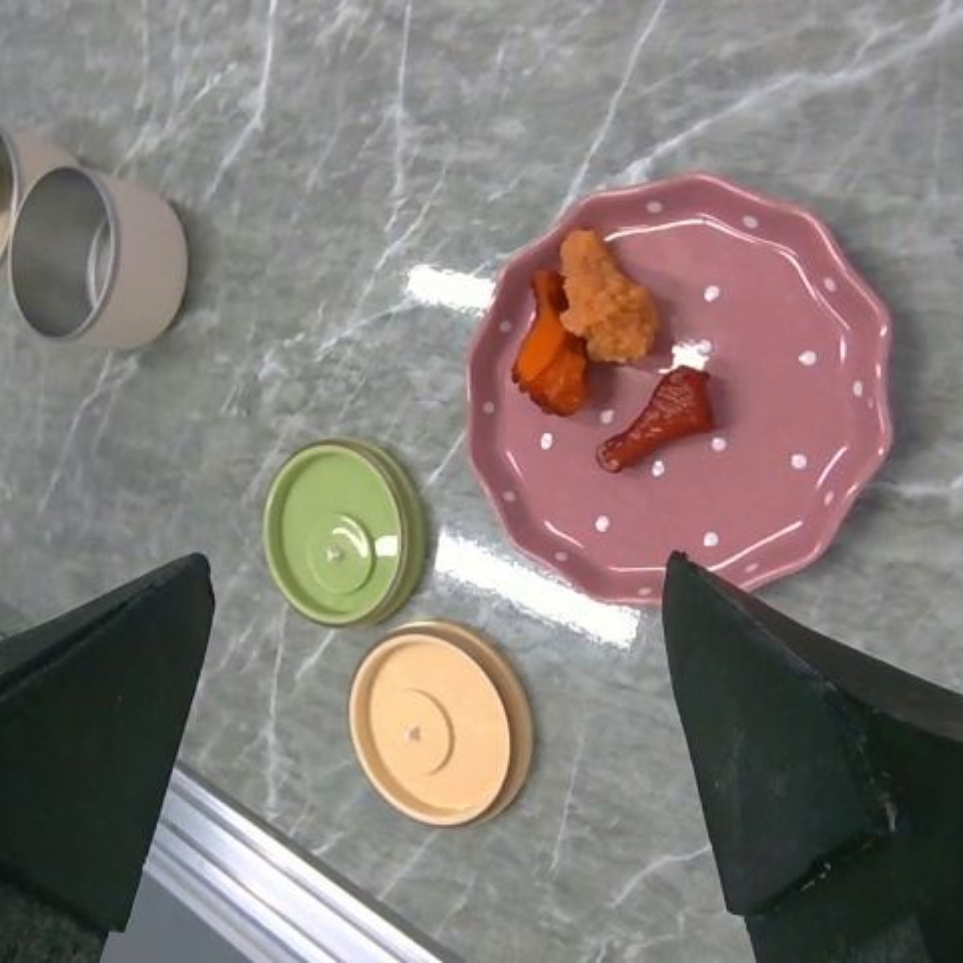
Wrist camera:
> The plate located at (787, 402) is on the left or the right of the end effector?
Right
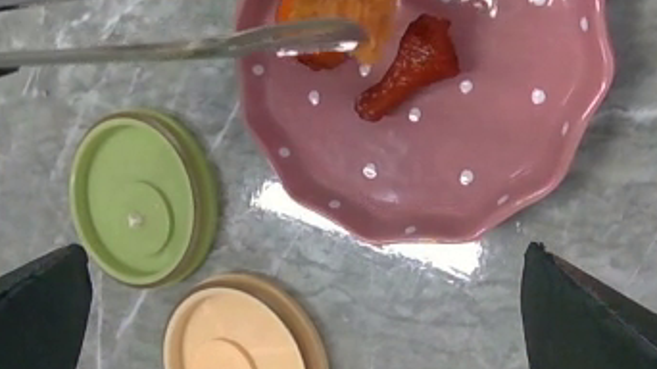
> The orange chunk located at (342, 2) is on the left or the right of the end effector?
Right
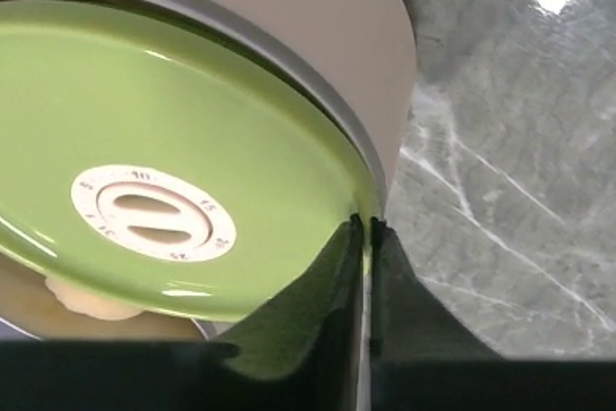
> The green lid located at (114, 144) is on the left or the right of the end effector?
Left
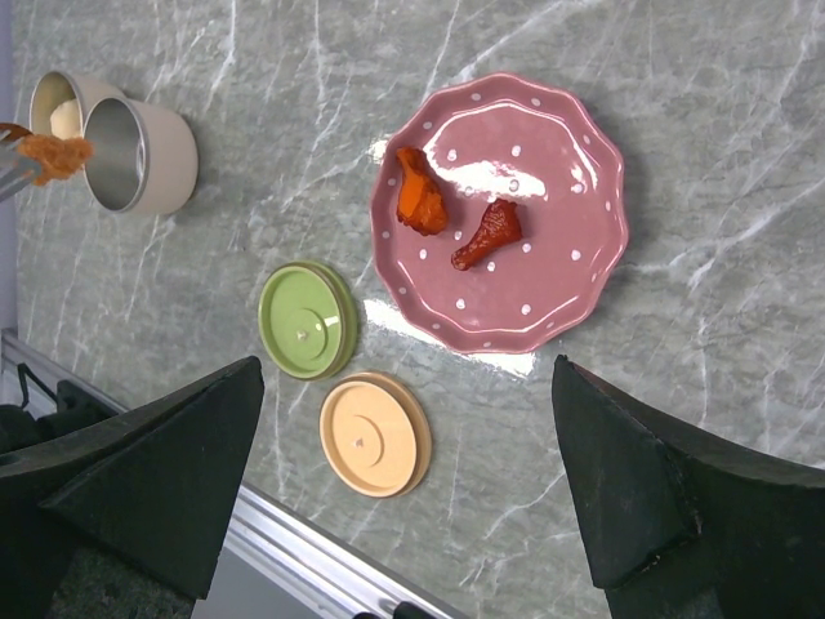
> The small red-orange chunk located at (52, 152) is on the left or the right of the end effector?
Left
